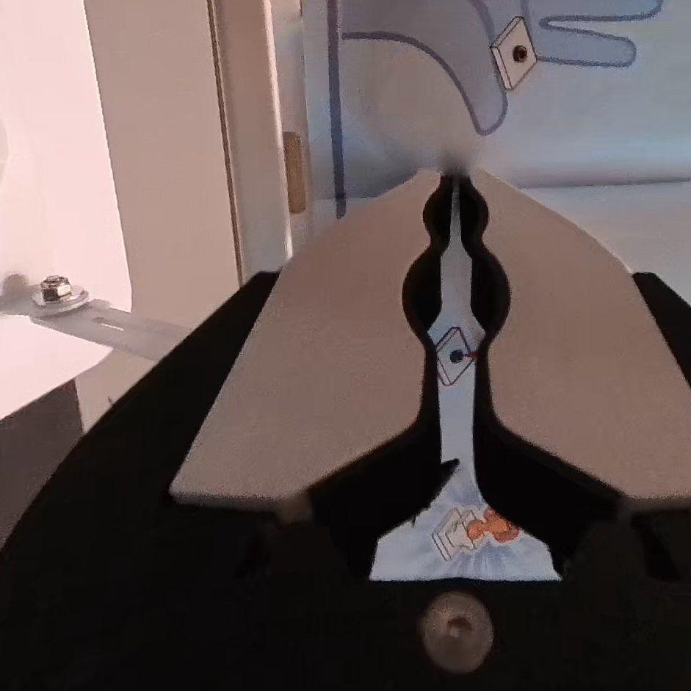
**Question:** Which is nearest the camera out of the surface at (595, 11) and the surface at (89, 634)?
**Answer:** The surface at (89, 634).

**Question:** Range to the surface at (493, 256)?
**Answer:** 9.5 cm.

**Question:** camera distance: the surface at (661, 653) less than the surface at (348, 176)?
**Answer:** Yes.

